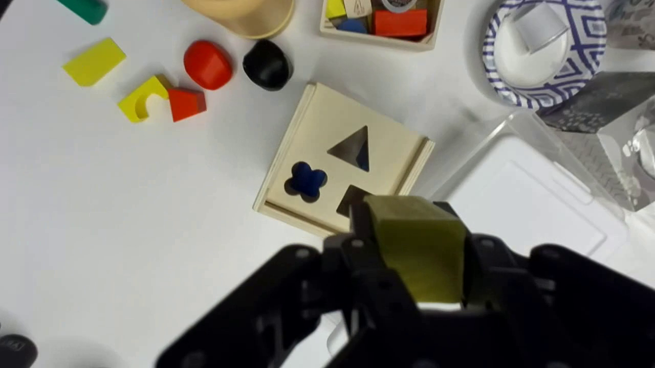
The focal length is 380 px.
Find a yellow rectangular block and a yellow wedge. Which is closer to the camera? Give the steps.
Yellow rectangular block: at (424, 256), depth: about 13.3 cm
Yellow wedge: at (94, 61), depth: about 45.5 cm
Comparison: 13.3 < 45.5
Closer: yellow rectangular block
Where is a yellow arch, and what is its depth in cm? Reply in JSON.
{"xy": [143, 97], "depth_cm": 46.1}
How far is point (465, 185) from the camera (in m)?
0.412
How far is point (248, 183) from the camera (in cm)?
51.9
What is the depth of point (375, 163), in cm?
38.6
